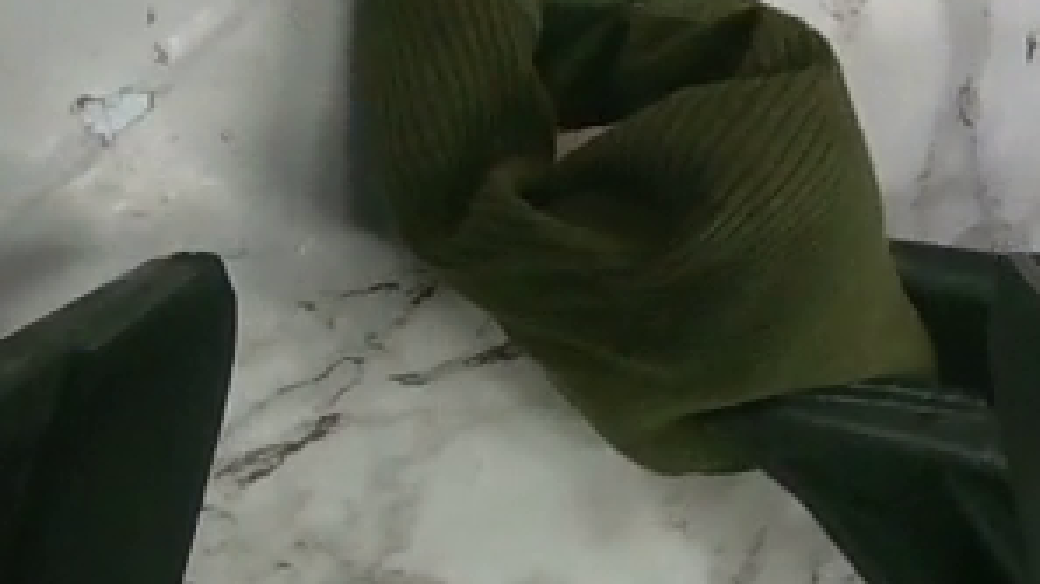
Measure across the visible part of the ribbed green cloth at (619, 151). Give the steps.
Physical span ≈ 6.2 cm
Endpoints: (398, 222), (842, 80)
Span in pixels = √((842 − 398)² + (222 − 80)²) = 466 px
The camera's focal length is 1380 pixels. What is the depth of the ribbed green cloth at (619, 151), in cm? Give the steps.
Distance = focal length × physical span ÷ span in pixels = 1380 × 6.2 ÷ 466 = 18.4 cm
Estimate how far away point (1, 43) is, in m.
0.144
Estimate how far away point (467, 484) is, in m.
0.217
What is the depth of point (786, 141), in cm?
17.3
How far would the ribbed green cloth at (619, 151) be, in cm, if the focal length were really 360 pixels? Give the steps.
Distance = focal length × physical span ÷ span in pixels = 360 × 6.2 ÷ 466 = 4.8 cm
